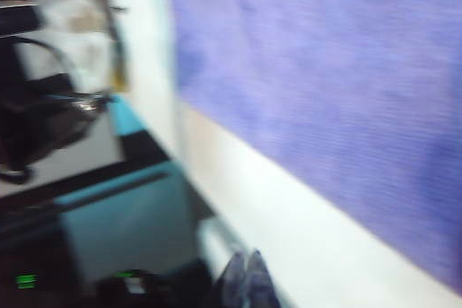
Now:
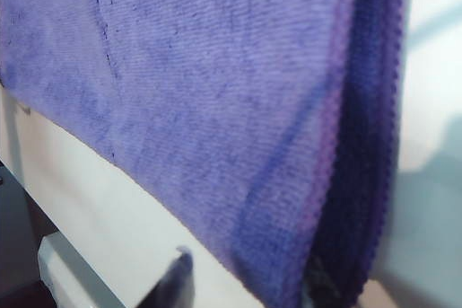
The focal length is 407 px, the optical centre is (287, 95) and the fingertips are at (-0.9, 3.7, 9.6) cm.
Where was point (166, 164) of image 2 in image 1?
[315, 154]
